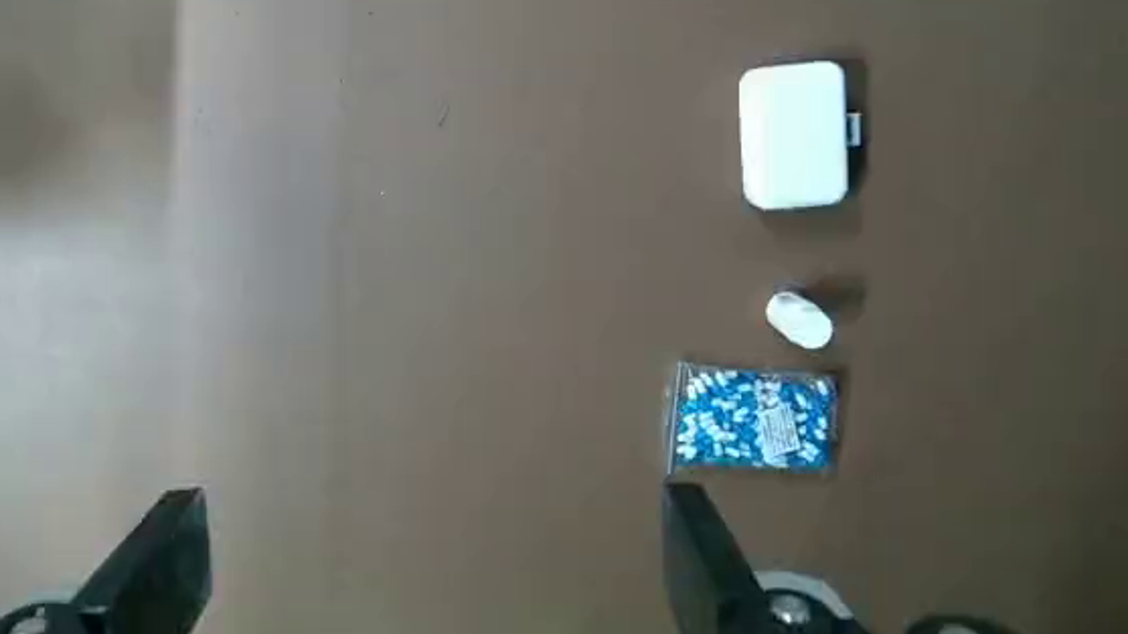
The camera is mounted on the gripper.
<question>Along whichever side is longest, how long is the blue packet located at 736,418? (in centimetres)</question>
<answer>13.6</answer>
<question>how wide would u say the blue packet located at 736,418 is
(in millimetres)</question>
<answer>81</answer>
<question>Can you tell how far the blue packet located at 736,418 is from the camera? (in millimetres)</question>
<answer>647</answer>
